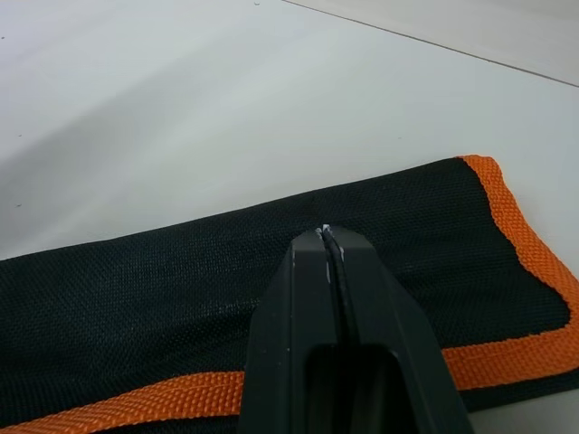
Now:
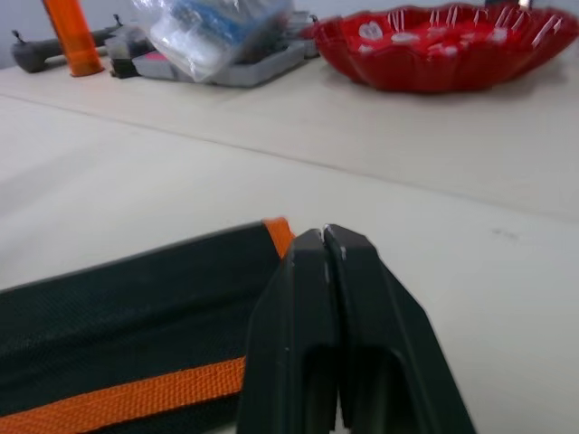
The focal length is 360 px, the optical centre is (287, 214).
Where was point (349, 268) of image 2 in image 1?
on the gripper
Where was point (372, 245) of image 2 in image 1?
on the gripper
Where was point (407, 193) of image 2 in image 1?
out of view
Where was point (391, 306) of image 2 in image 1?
on the gripper
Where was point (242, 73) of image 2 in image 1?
out of view
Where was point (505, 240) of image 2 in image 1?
out of view
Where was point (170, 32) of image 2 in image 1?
out of view
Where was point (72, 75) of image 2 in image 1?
out of view
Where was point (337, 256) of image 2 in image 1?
on the gripper
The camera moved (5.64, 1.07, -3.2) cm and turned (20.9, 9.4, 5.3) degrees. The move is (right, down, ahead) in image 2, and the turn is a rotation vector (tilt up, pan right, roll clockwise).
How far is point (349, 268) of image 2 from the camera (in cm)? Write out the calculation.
Match in image 1: it moves with the camera, so can't triangulate
Depth ~ 7.1 cm
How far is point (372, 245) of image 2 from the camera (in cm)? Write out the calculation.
Match in image 1: it moves with the camera, so can't triangulate
Depth ~ 8.0 cm
